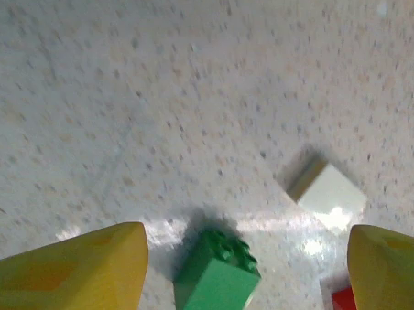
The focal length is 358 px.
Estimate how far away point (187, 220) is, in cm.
21.0
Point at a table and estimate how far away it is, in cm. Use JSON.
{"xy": [114, 75], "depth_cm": 18.8}
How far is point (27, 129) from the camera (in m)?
0.182
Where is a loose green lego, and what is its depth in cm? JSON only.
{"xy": [216, 284], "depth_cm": 18.6}
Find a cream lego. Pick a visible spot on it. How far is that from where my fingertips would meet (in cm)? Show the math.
Where the fingertips would meet: pixel (246, 242), depth ≈ 9.3 cm
Cream lego: pixel (326, 192), depth ≈ 21.3 cm
Forward = object depth - fingertip depth = 21.3 - 9.3 = 12.0 cm
Right of the fingertips ≈ 4.9 cm
Down from the fingertips ≈ 1.4 cm
Distance = √(forward² + right² + down²) = √(12.0² + 4.9² + 1.4²) = 13.0 cm
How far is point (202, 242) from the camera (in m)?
0.206
